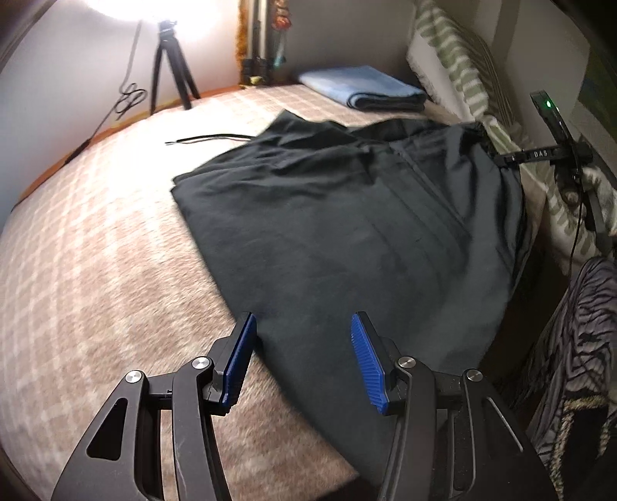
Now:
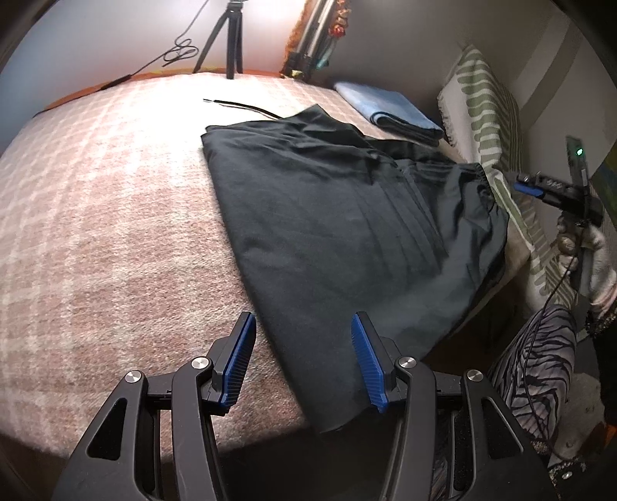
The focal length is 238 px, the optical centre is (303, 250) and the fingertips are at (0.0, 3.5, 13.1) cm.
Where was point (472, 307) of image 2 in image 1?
[510, 295]
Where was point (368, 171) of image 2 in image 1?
[364, 168]
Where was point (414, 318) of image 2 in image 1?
[456, 339]
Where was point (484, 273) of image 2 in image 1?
[514, 248]
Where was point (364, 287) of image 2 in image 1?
[395, 320]
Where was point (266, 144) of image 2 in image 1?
[243, 179]
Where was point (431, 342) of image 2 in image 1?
[477, 359]
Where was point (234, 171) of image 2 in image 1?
[216, 229]
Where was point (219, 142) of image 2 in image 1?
[190, 196]
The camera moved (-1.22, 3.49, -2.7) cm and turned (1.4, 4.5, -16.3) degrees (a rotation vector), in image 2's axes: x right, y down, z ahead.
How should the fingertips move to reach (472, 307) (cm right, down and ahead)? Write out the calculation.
Same point in image 1: (510, 295)
Lens distortion: too large to triangulate
Estimated depth ≈ 18.0 cm
Right of the camera ≈ 16.2 cm
Down from the camera ≈ 5.5 cm
From the fingertips = (right, down, depth) - fingertips = (16.2, 5.5, 18.0) - (0.0, 3.5, 13.1) = (16.2, 2.0, 4.9) cm
Would closing now pinch that exact spot? no
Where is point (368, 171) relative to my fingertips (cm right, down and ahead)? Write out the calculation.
Same point in image 1: (364, 168)
Lens distortion: too large to triangulate
Estimated depth ≈ 26.8 cm
Right of the camera ≈ 7.8 cm
Down from the camera ≈ -9.6 cm
From the fingertips = (right, down, depth) - fingertips = (7.8, -9.6, 26.8) - (0.0, 3.5, 13.1) = (7.8, -13.1, 13.7) cm
Would closing now pinch that exact spot? no
